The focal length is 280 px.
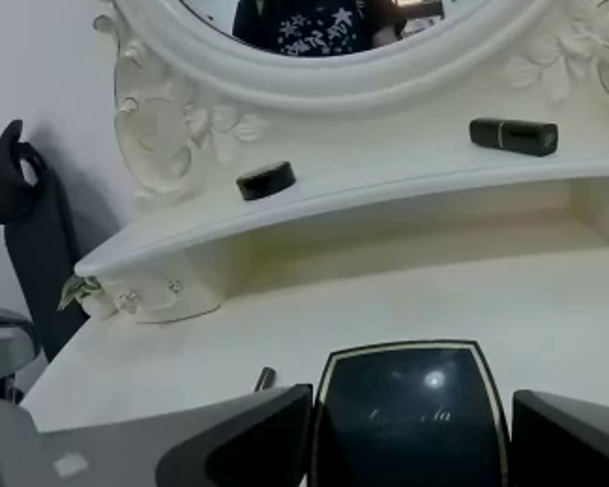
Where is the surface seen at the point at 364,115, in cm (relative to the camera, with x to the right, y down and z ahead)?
(5.1, -12.5, 26.1)

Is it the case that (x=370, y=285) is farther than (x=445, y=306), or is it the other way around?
(x=370, y=285)

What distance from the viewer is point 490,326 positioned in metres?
0.148

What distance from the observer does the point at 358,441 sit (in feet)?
0.292

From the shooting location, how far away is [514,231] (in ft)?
0.719

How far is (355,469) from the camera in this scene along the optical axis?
83mm

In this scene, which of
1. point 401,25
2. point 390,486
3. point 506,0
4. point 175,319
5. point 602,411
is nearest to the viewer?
point 602,411

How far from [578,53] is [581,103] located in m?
0.050

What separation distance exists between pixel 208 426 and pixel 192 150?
325 millimetres

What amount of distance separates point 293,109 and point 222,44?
10.0 cm

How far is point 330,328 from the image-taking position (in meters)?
0.212

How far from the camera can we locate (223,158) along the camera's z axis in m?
0.336

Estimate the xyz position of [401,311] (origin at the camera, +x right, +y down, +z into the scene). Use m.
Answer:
(0.069, 0.051, 0.195)

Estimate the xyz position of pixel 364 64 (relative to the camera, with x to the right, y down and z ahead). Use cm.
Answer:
(4.3, -15.9, 22.8)

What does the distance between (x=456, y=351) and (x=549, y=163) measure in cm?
13.4

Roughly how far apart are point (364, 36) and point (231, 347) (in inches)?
11.77

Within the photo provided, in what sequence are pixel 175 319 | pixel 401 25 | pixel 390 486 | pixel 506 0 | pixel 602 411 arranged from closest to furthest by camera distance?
pixel 602 411 → pixel 390 486 → pixel 506 0 → pixel 401 25 → pixel 175 319

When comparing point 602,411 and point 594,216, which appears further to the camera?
point 594,216

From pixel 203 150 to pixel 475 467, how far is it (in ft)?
1.210

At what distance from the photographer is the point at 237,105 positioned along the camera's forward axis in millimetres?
301

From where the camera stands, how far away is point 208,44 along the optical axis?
0.869 feet

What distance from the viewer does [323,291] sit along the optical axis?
0.258 metres

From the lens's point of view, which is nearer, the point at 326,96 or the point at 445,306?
the point at 445,306
